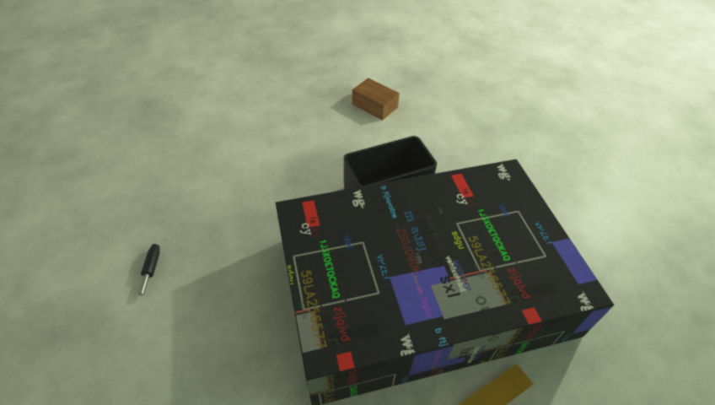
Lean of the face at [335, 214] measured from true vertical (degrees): 90°
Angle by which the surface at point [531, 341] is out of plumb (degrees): 0°
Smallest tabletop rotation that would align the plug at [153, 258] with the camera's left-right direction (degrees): 88°
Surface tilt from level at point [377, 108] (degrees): 89°
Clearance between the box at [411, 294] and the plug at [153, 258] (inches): 3.9 inches
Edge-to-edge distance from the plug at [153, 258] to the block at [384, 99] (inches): 9.9 inches
